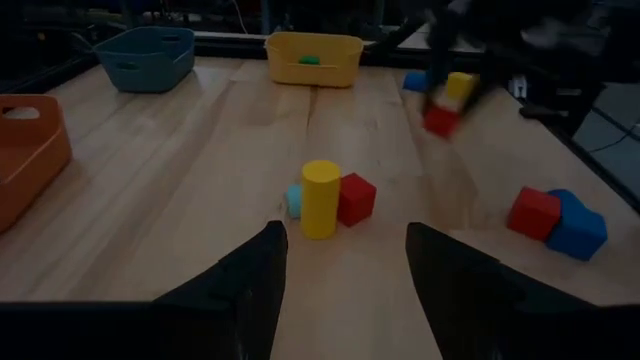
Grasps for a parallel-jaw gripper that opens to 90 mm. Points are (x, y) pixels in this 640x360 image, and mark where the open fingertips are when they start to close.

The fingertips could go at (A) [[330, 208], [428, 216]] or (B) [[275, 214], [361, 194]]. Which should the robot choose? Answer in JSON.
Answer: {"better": "B", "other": "finger_hits_object"}

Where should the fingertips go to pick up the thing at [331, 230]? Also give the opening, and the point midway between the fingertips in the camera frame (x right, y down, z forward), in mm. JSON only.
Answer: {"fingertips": [[288, 200], [352, 204]], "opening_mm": 50, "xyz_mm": [-2, 15, 253]}

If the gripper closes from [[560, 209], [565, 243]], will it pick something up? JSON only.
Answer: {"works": false, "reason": "too_narrow"}

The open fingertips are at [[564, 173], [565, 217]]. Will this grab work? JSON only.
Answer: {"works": false, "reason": "finger_hits_object"}

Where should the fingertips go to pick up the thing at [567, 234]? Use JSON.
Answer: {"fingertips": [[503, 198], [608, 250]]}

